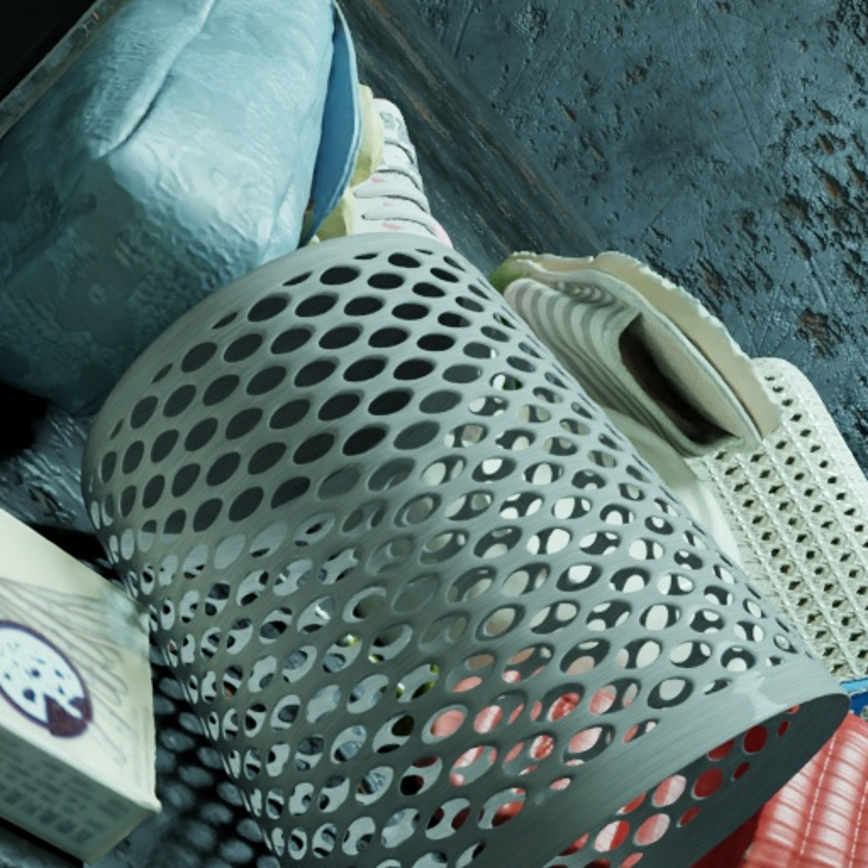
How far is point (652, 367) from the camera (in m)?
0.729
